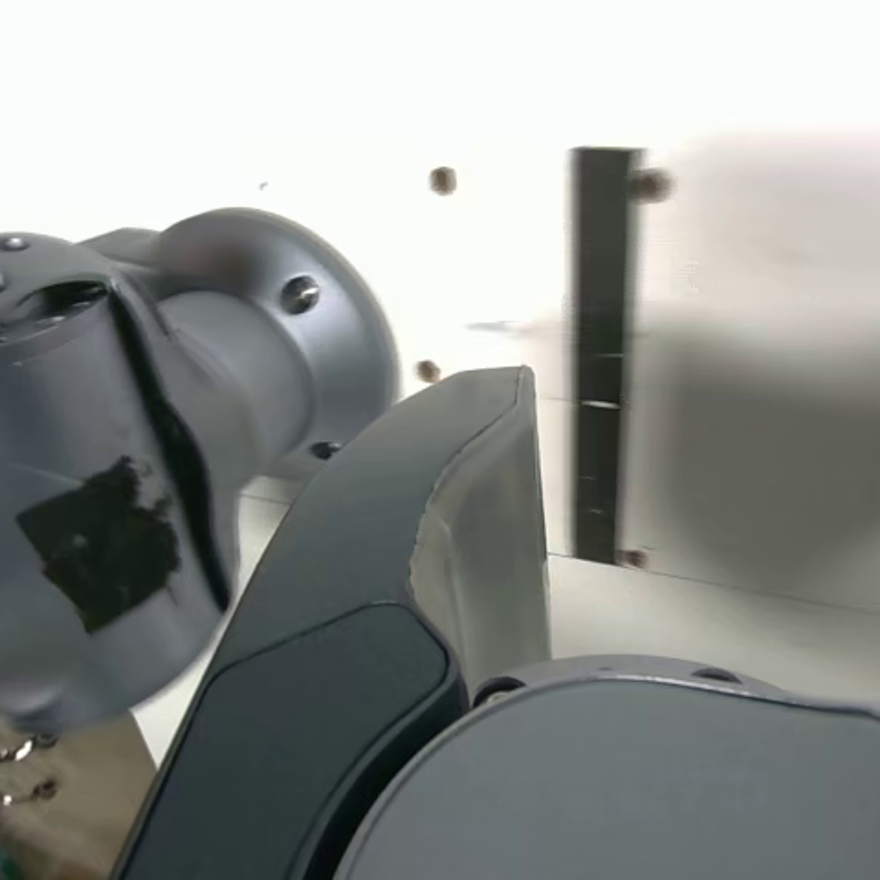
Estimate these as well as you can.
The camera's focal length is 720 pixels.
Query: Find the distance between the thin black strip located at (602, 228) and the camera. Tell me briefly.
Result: Somewhere near 21.3 cm.
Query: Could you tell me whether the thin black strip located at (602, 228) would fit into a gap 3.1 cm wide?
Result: yep
